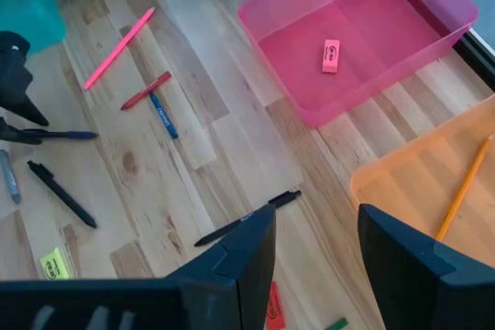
**To get the pink eraser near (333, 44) closer to the gripper, should someone slide it right or left in the camera image?**
left

**With the picture turned half a revolution, where would the gripper lie relative to the pink eraser, right or left?**
right

**If the two vertical halves of the frame changed places, would the part of the pink bin near (395, 33) be found to the left of the centre line?**
yes

